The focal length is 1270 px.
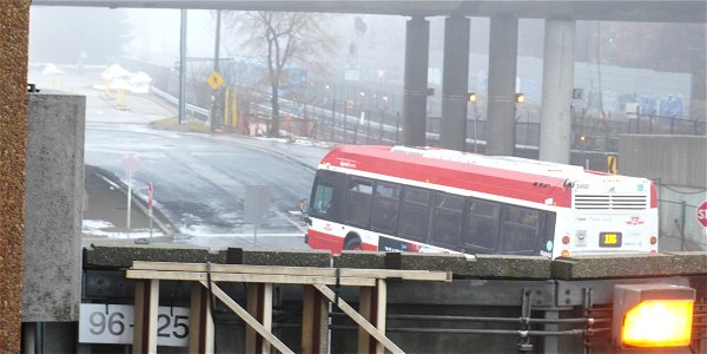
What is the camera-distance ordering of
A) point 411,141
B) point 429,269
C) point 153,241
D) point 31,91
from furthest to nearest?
point 411,141 > point 153,241 > point 429,269 > point 31,91

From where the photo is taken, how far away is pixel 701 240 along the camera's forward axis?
40.8 meters

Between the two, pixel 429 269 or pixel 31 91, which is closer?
pixel 31 91

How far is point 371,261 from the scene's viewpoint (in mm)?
7203

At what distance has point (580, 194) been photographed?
28.2 metres

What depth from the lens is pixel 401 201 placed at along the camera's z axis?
3244 cm

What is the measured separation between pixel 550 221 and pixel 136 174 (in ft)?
122

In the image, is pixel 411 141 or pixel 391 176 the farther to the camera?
pixel 411 141

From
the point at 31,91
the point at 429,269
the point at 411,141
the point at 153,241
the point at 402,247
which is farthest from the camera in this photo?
the point at 411,141

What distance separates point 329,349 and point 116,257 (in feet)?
4.32

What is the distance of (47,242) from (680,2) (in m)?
54.2

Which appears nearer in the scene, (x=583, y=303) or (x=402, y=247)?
(x=583, y=303)

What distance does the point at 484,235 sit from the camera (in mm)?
30062

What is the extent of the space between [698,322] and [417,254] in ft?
6.02

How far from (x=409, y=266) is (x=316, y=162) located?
203 feet

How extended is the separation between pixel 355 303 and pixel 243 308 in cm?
70

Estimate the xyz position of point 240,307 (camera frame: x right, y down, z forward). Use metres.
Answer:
(-0.58, 0.67, 6.52)

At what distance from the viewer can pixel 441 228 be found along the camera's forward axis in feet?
102

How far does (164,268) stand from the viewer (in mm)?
6457

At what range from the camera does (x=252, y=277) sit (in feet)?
21.4

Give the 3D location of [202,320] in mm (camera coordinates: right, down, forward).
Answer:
(-809, 765, 6793)

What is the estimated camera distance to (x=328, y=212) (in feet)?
116

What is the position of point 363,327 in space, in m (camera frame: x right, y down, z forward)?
(0.05, 0.79, 6.70)
